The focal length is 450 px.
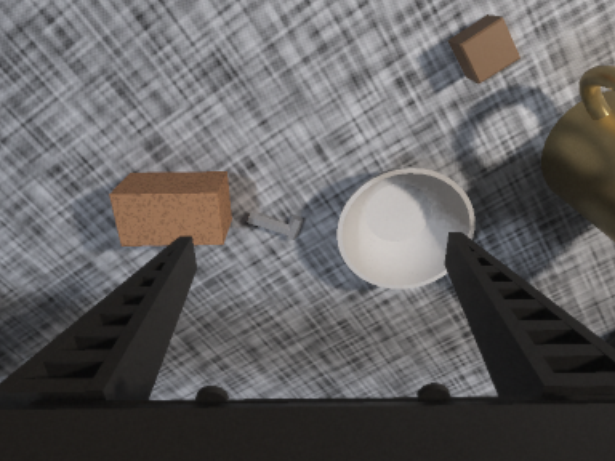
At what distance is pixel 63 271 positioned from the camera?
12.89 inches

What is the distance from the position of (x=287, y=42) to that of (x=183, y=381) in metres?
0.28

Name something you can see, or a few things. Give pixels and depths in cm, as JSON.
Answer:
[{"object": "hex key", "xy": [277, 226], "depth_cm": 30.2}, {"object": "block", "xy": [484, 48], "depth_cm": 23.2}, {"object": "bowl", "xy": [402, 226], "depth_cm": 30.5}, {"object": "box", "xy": [172, 208], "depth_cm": 26.3}]

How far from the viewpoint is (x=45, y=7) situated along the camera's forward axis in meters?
0.24

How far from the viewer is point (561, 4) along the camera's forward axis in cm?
24.3

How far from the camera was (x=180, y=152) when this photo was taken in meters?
0.28

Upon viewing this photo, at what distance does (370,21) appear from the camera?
248 millimetres

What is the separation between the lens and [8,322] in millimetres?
350

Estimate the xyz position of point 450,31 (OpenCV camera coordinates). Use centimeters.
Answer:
(8.1, -11.3, 25.0)

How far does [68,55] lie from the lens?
25.7 cm

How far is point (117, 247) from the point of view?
0.32 meters

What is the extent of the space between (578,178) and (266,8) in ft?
0.65

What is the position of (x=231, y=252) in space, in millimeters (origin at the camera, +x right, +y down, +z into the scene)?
(-54, 16, 320)

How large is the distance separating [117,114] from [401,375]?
0.29 meters
